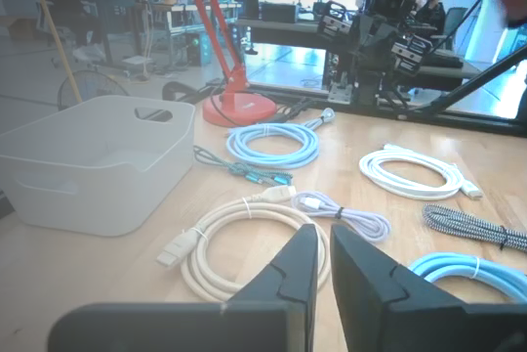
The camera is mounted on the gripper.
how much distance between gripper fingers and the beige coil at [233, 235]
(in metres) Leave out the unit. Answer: 0.230
